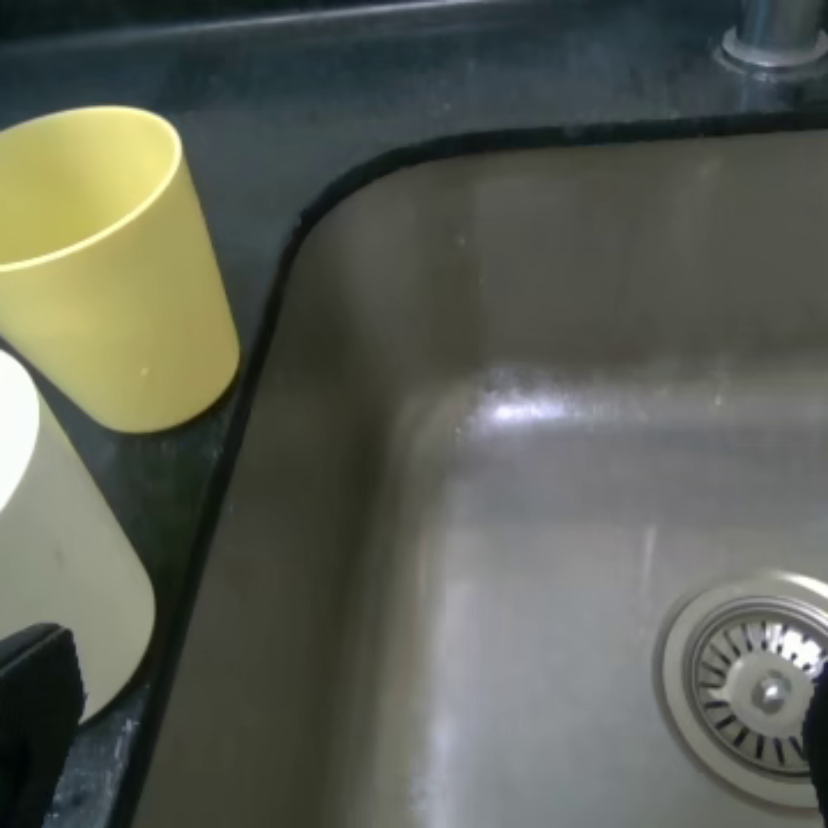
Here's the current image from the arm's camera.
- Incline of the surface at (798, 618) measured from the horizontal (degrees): 5
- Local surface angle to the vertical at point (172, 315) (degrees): 8
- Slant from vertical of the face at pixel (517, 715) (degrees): 87
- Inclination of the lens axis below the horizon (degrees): 50
